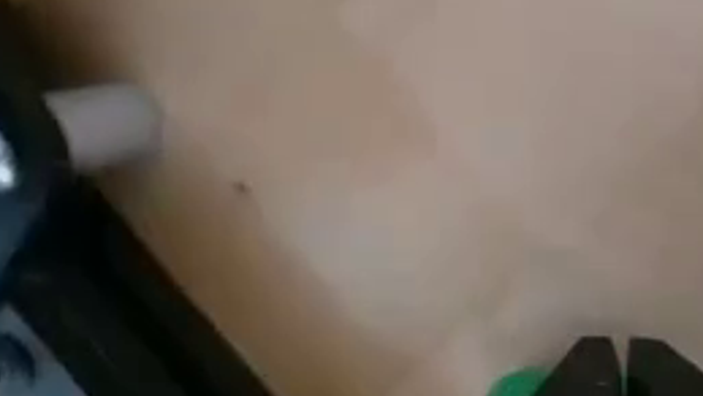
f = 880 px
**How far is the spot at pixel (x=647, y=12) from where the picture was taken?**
0.103 m.

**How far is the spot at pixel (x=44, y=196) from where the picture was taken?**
0.137 m.

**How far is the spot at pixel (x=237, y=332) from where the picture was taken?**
0.154 m.

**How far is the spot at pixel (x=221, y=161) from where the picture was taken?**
0.146 m.

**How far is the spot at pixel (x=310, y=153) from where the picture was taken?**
0.136 m.

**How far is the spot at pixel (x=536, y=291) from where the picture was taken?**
0.122 m.

